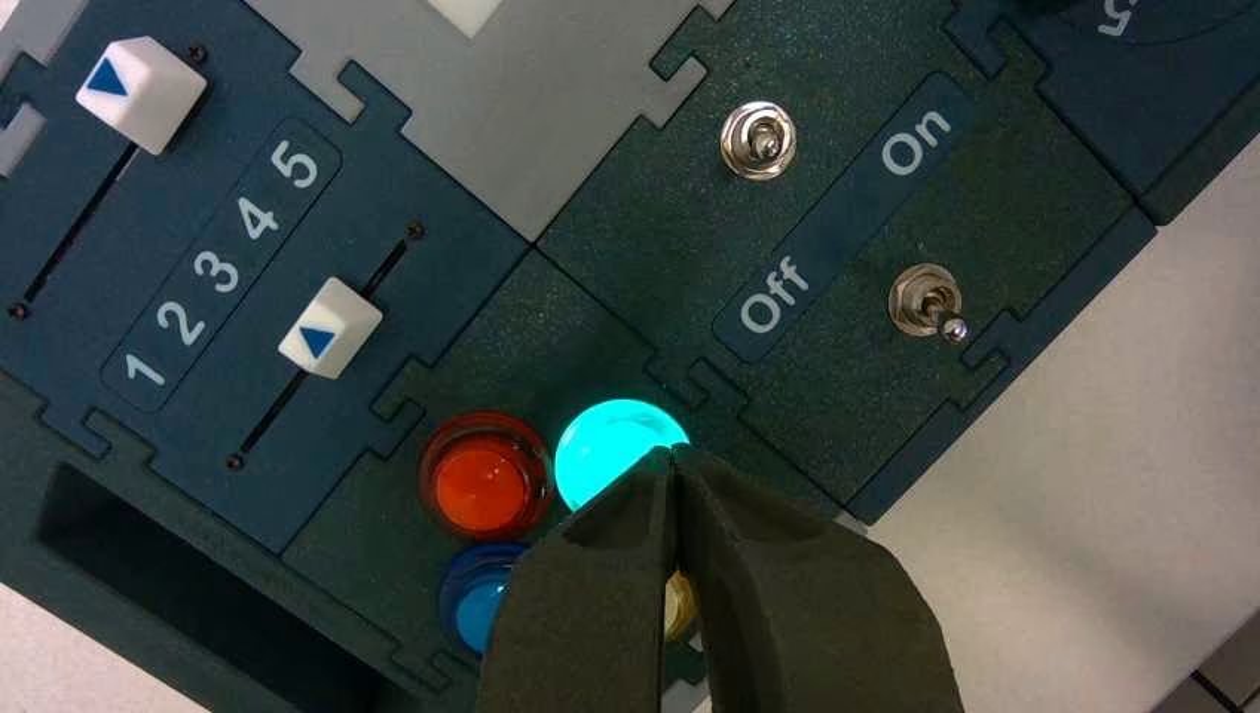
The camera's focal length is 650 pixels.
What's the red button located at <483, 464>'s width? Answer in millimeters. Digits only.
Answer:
30
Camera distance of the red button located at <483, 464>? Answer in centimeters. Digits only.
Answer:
14.6
